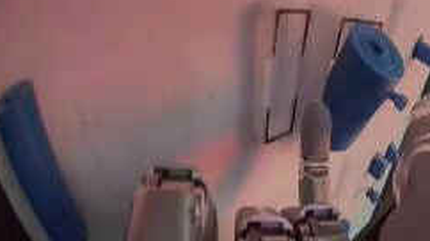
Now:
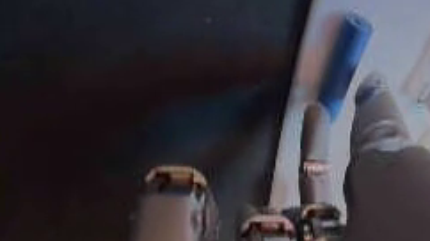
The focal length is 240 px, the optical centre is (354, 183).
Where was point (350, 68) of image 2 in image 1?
[52, 172]
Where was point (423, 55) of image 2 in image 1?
[247, 70]
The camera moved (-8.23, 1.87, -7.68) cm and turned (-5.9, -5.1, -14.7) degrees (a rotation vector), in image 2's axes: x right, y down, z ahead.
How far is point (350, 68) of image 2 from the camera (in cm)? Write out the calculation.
In image 1: (52, 172)
Lens distortion: too large to triangulate
Depth by eye ≈ 11.9 cm
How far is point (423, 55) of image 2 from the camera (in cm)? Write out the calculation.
In image 1: (247, 70)
Lens distortion: too large to triangulate
Depth by eye ≈ 17.5 cm
